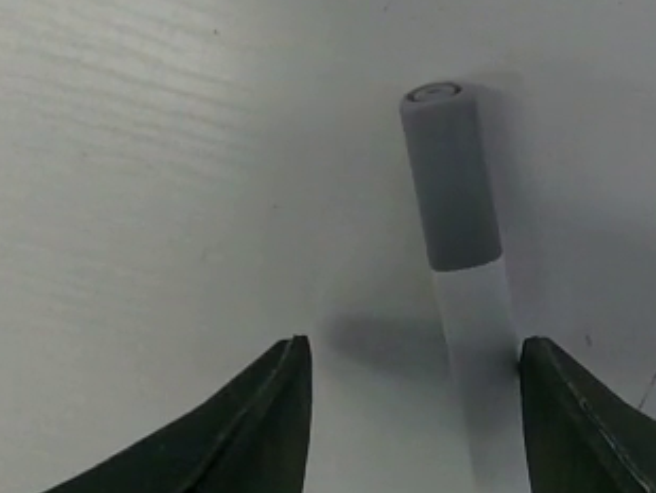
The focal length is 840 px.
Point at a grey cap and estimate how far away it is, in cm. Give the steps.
Position in the image: (438, 113)
Opposite edges: (434, 83), (466, 267)
Size in pixels = √((466 − 434)² + (267 − 83)²) = 187 px
Real size ≈ 3.3 cm
Distance = focal length × real size / size in pixels = 840 × 3.3 / 187 = 14.8 cm
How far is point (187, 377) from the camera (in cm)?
16.3
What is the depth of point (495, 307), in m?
0.152
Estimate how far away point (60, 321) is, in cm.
15.7
